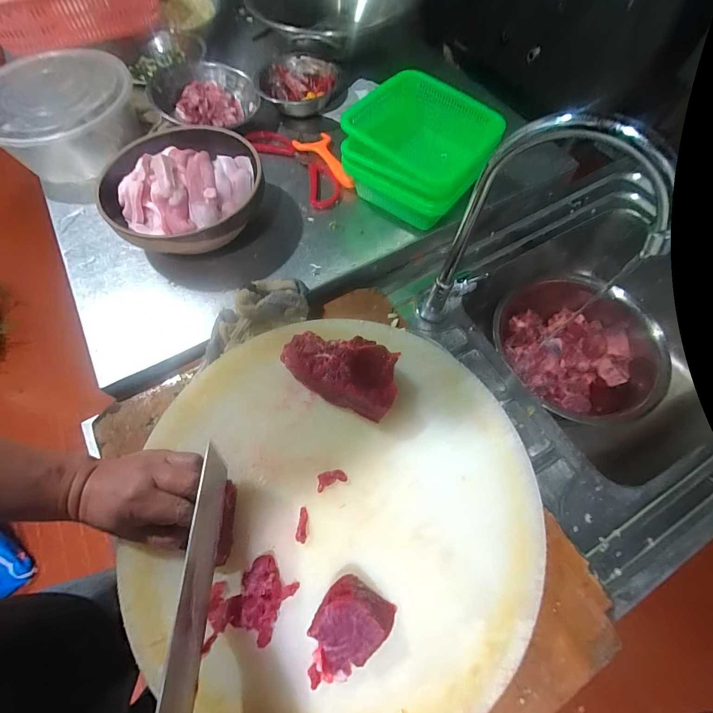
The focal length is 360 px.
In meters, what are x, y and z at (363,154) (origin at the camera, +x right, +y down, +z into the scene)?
(0.009, -0.272, 0.481)

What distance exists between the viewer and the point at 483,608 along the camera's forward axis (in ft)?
1.06

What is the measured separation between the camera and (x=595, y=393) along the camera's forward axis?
0.61m

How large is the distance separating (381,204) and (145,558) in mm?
527

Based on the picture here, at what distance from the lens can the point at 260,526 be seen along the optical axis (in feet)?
1.18

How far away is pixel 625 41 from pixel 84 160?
1.77 meters

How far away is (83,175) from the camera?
60.9cm

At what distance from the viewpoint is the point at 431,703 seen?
0.966ft

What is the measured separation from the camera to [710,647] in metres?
1.13

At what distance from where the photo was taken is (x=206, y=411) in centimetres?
41.1

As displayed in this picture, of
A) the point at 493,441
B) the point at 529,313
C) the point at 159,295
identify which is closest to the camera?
the point at 493,441

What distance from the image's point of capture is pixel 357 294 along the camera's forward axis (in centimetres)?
53.4

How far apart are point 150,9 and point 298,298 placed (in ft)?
2.32

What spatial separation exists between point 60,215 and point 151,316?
283 mm

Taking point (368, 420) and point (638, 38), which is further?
point (638, 38)

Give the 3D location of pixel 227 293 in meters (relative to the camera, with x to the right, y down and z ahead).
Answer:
(-0.179, -0.087, 0.498)

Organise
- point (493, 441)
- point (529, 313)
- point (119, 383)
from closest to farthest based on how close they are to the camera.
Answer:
point (493, 441), point (119, 383), point (529, 313)

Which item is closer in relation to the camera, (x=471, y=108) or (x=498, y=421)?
(x=498, y=421)

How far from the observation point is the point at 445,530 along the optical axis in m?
0.36

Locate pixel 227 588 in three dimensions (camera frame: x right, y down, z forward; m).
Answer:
(-0.120, 0.217, 0.335)

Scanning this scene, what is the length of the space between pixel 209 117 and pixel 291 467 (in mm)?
637

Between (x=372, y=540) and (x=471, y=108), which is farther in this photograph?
(x=471, y=108)

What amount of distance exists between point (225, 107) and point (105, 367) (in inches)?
20.22
